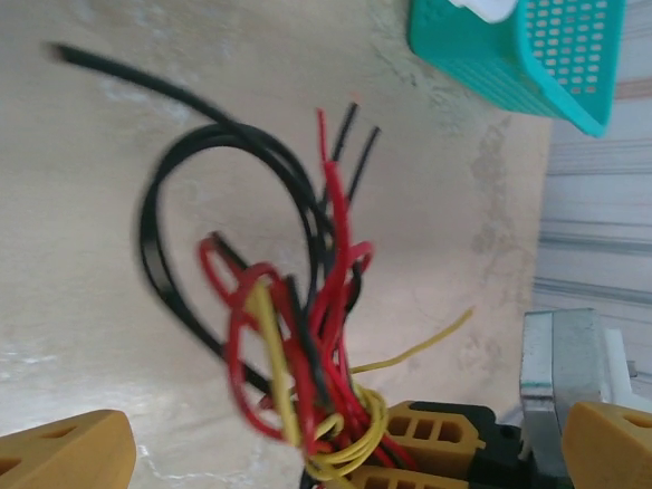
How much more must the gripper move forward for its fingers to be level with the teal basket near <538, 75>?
25.0cm.
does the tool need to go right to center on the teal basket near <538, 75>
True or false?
True.
